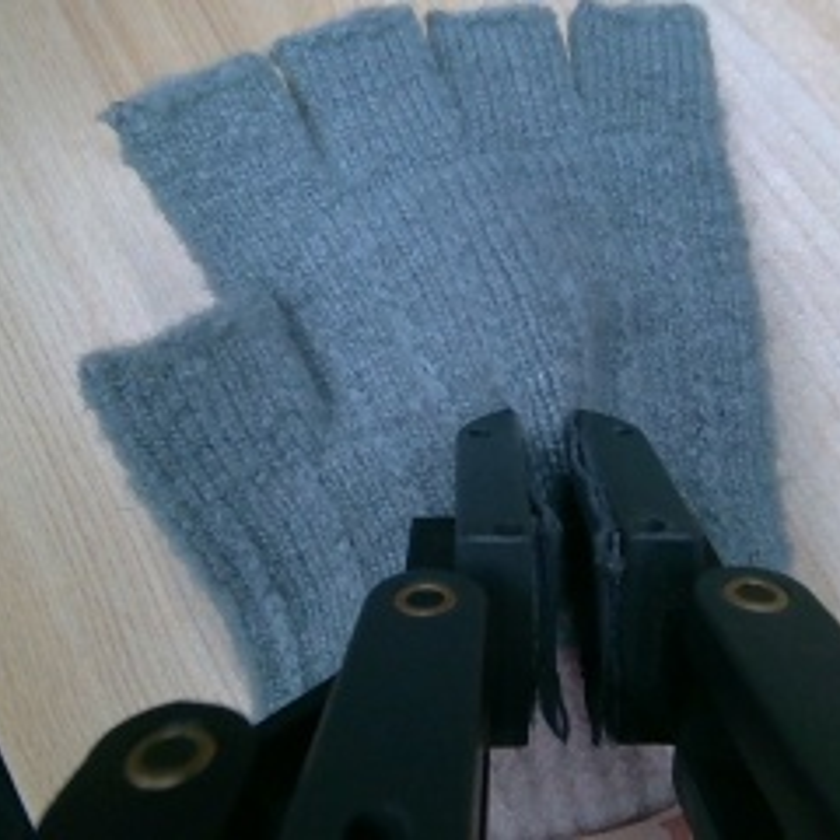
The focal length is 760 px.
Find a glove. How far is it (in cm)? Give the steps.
Position in the image: (439, 225)
Endpoints: (99, 418), (744, 241)
Span in pixels = sqrt((744 - 99)^2 + (418 - 241)^2) = 669 px
Actual span: about 9.4 cm
Depth = focal length * actual span / span in pixels = 760 * 9.4 / 669 = 10.7 cm
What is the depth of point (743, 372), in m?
0.106
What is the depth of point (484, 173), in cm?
10.0
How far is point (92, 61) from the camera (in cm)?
17.0
